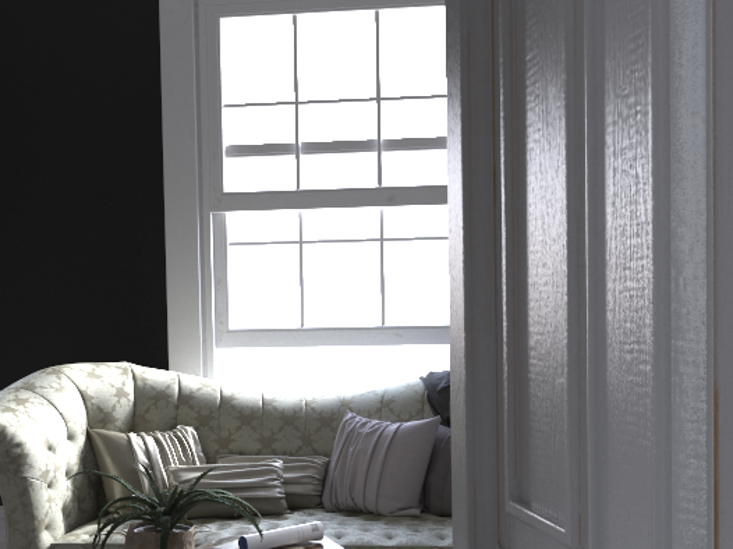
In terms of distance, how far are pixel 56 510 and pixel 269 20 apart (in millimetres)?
2835

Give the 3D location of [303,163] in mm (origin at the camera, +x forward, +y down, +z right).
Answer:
(6517, -573, -333)

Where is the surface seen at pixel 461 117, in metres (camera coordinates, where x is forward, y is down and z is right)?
(1.25, -0.15, 0.09)

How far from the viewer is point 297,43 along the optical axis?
6539 millimetres

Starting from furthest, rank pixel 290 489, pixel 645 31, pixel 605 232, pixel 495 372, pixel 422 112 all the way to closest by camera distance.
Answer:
pixel 422 112 > pixel 290 489 > pixel 495 372 > pixel 605 232 > pixel 645 31

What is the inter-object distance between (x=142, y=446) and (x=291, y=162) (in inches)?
69.9

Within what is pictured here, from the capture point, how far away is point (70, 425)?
549cm

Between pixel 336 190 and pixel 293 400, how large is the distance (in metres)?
1.17

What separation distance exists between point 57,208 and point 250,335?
4.19 ft

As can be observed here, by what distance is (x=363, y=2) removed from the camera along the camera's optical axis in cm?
649

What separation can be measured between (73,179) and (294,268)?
4.32ft

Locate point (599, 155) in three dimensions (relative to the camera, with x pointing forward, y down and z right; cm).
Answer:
(87, -8, 16)

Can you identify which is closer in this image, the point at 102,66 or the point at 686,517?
the point at 686,517

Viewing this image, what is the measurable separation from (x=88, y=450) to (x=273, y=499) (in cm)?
90

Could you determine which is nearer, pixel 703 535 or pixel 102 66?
pixel 703 535

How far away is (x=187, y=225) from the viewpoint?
6513 mm

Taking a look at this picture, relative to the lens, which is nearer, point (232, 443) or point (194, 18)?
point (232, 443)

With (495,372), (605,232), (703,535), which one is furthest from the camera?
(495,372)

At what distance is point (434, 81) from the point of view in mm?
6460

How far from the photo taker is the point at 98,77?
6734 millimetres

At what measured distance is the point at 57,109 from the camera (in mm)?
6751

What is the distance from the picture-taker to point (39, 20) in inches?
267

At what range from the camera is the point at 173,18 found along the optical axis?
258 inches
